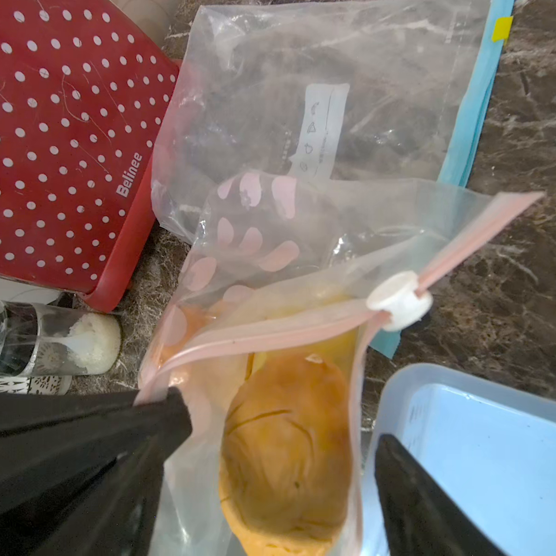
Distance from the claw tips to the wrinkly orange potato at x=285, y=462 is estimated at 7 millimetres.
